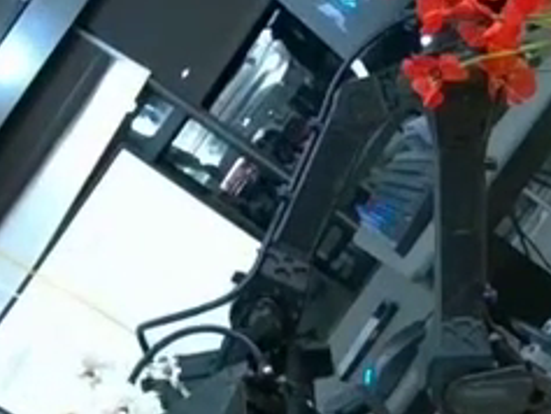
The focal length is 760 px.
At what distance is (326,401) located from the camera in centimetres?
55.1

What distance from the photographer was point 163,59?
3407mm

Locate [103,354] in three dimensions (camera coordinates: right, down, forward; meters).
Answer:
(-0.728, 0.642, 3.301)

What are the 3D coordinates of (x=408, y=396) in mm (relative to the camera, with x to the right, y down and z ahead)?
(172, 244, 942)

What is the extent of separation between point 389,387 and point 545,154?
1.187 ft

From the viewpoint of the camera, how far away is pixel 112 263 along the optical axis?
333.2 centimetres

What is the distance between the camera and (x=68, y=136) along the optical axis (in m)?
3.391

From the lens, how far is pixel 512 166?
0.936m

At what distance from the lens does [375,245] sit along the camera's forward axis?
124.1 centimetres

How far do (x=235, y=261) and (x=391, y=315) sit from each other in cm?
217.7

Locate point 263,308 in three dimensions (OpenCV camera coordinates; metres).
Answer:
(-0.007, 0.082, 0.607)

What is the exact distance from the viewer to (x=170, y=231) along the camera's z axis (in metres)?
3.345

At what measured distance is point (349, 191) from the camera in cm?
62.2

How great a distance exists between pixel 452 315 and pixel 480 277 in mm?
38

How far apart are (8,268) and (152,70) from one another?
105.5 centimetres

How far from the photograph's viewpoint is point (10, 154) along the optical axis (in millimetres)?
3385

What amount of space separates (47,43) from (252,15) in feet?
2.826
